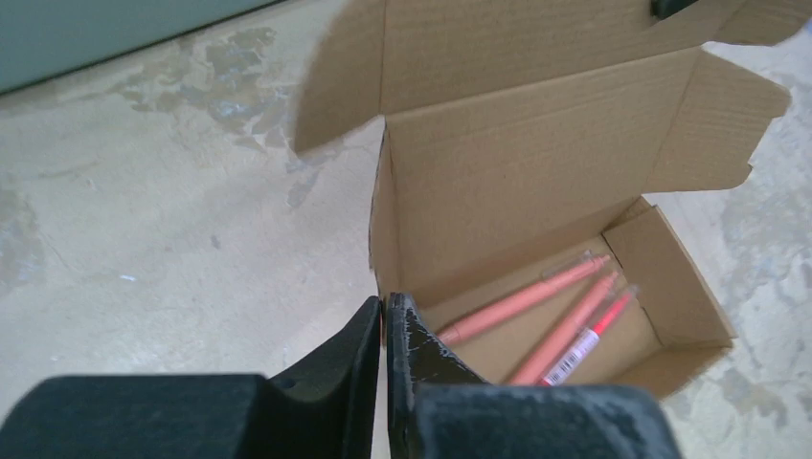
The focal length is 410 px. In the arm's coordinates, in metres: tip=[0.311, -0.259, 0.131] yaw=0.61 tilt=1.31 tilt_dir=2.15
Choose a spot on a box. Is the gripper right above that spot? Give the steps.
Box: at (562, 107)
Going straight down, the gripper lands at: (377, 357)
Error right in the picture ≈ 0.071 m
Error up in the picture ≈ 0.084 m
Picture right, in the arm's axes = (cos(yaw), sin(yaw)) = (cos(0.61), sin(0.61)) = (0.820, 0.573)
Picture up, in the arm's axes = (-sin(yaw), cos(yaw)) = (-0.573, 0.820)
Move = error right × picture right + error up × picture up = 0.071 × (0.820, 0.573) + 0.084 × (-0.573, 0.820) = (0.010, 0.110) m
Goal = tip + move = (0.311, -0.259) + (0.010, 0.110) = (0.321, -0.149) m
Distance to move = √(0.010² + 0.110²) = 0.110 m
Lined up (within 0.02 m)? 0.110 ≥ 0.02, so no
